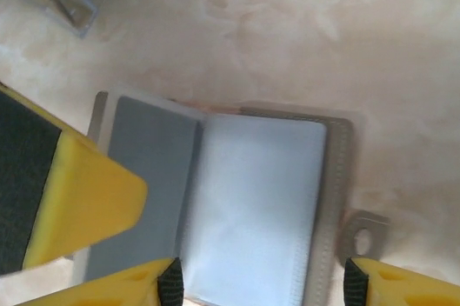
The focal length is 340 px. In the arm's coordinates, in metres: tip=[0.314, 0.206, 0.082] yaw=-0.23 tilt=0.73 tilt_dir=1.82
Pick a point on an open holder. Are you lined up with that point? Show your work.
Open holder: pixel (260, 212)
Going straight down, the gripper lands at: (318, 250)
Offset right in the picture ≈ -0.026 m
Offset up in the picture ≈ 0.016 m
Picture right, in the arm's axes = (cos(yaw), sin(yaw)) = (cos(-0.23), sin(-0.23)) = (0.974, -0.228)
Picture up, in the arm's axes = (-sin(yaw), cos(yaw)) = (0.228, 0.974)
Move = offset right × picture right + offset up × picture up = -0.026 × (0.974, -0.228) + 0.016 × (0.228, 0.974) = (-0.022, 0.022) m
New position = tip + move = (0.314, 0.206) + (-0.022, 0.022) = (0.292, 0.228) m
Length of the move = √((-0.022)² + 0.022²) = 0.031 m
Lined up (within 0.02 m)? 0.031 ≥ 0.02, so no
